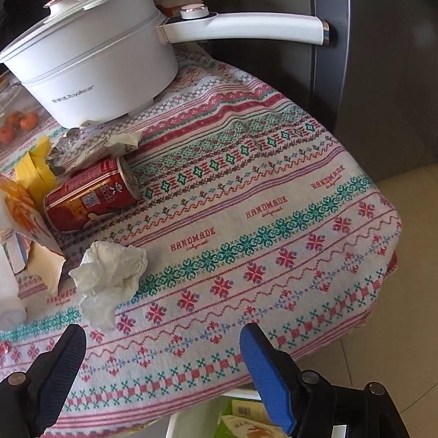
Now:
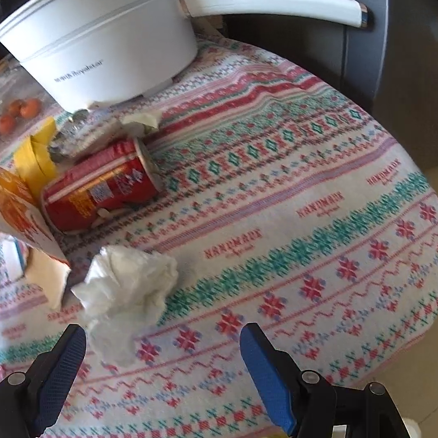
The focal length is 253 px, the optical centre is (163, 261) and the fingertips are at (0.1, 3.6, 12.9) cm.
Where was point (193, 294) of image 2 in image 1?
[160, 278]
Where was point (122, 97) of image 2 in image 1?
[110, 116]
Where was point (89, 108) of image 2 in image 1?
[82, 126]
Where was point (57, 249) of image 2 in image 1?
[55, 245]
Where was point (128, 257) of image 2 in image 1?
[110, 249]
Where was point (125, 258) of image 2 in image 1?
[108, 249]
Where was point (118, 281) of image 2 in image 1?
[102, 266]
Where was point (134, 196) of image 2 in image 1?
[116, 203]
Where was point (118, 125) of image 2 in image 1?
[104, 147]
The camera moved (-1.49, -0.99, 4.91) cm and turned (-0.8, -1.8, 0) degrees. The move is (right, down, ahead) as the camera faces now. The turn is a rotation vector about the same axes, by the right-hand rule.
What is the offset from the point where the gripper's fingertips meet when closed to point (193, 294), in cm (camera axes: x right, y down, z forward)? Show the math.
Same point in image 1: (160, 278)
Lens distortion: small
Without the rotation = (160, 278) rotated by (0.8, 1.8, 0) degrees = (168, 274)
Disparity in x = 168 - 193 = -25 px
Pixels from centre = 168 - 163 = 5 px
Depth = (focal length · move right - pixels from centre · move ahead) / disparity = (253 · (-1.49) - 5 · 4.91) / (-25) = (-376.97 - 24.55) / (-25) = -401.52 / (-25) = 16.1 cm
Right of the camera = (x - centre x) · depth / focal length = (193 - 163) · 16.1 / 253 = 1.9 cm
Down from the camera = (y - centre y) · depth / focal length = (294 - 261) · 16.1 / 253 = 2.1 cm
Offset = (right, down, depth) - fingertips = (1.9, 2.1, 16.1) - (0.1, 3.6, 12.9) = (1.8, -1.5, 3.2) cm
Between the fingers? no
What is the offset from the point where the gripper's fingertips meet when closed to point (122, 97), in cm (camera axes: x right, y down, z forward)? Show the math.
Same point in image 1: (110, 116)
Lens distortion: too large to triangulate
Depth ≈ 24.0 cm
Right of the camera ≈ -4.7 cm
Down from the camera ≈ -18.6 cm
Offset = (right, down, depth) - fingertips = (-4.7, -18.6, 24.0) - (0.1, 3.6, 12.9) = (-4.8, -22.2, 11.1) cm
Between the fingers? no
